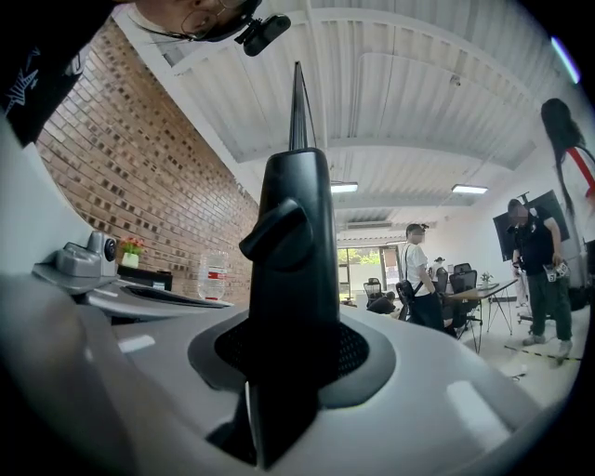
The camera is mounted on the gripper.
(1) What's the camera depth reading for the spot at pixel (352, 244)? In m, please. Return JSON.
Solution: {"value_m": 4.03}
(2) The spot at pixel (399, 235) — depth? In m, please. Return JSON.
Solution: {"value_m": 3.94}
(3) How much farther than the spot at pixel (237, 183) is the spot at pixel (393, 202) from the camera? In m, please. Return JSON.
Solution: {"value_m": 0.92}
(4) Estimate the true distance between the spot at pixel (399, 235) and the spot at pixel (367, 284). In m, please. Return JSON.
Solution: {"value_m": 2.41}
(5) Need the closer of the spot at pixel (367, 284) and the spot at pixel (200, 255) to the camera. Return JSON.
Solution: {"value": "spot at pixel (200, 255)"}
